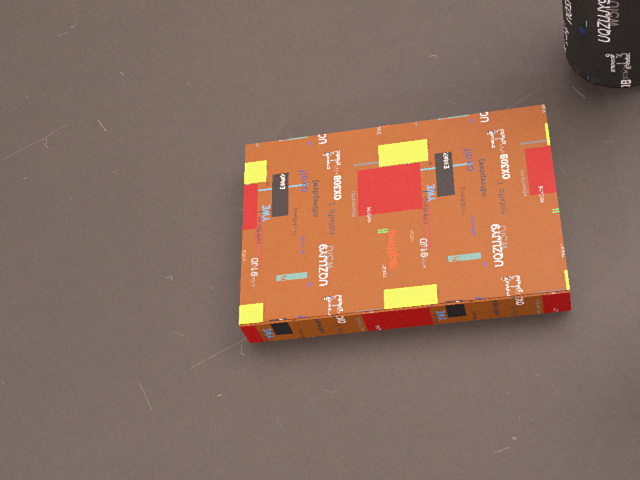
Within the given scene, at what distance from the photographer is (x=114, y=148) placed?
2.390ft

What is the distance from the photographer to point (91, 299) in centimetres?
67.2

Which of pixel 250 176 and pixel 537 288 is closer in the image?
pixel 537 288

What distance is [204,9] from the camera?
0.774m

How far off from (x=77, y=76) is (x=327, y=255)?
0.252 metres

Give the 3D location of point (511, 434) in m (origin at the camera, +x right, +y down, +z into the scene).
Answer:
(0.098, 0.099, 0.573)

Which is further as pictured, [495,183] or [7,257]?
[7,257]

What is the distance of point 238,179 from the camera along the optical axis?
2.276 ft

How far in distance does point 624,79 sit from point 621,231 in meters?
0.096

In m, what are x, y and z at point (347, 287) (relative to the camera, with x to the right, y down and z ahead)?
(0.015, 0.026, 0.613)

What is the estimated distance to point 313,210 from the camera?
0.643 metres

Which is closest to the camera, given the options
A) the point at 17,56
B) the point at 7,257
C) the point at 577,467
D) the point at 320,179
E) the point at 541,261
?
the point at 577,467

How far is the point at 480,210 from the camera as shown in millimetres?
619

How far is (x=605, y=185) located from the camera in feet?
2.084

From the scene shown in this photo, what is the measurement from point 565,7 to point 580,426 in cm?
23.7

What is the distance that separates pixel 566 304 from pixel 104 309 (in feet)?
0.878

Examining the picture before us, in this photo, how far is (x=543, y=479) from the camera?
0.558 meters

